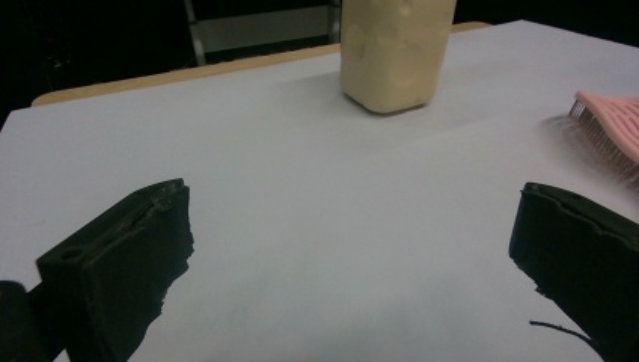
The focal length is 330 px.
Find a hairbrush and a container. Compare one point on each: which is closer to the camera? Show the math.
Hairbrush: pixel (611, 128), depth ≈ 24.6 cm
Container: pixel (395, 49), depth ≈ 28.0 cm
Depths: 24.6 < 28.0
Answer: hairbrush
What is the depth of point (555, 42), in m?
0.508
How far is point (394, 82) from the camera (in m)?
0.300
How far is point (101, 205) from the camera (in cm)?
22.8
